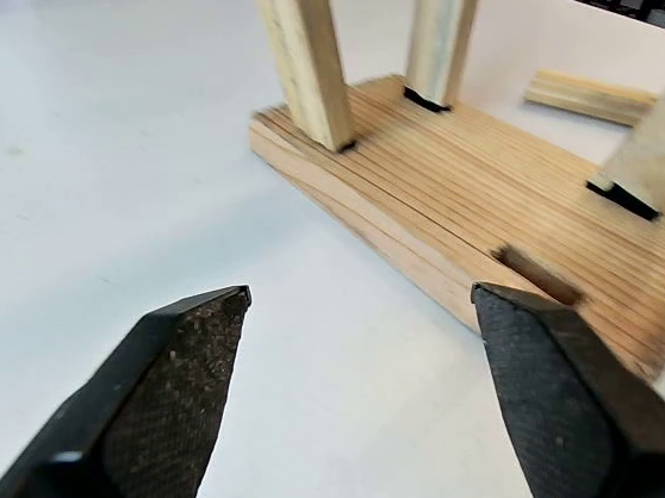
What is the distance between the camera and the surface at <281, 145> (mm)? A rough figure will do. Leave out the unit.
232
The surface at <281, 145> from the surface at <428, 68>, distance (mm)? A rough figure will do. Leave out the unit.
112
what is distance of the surface at <441, 114> to the camera
I need it in mm. A rough figure will do. Leave out the unit.
263
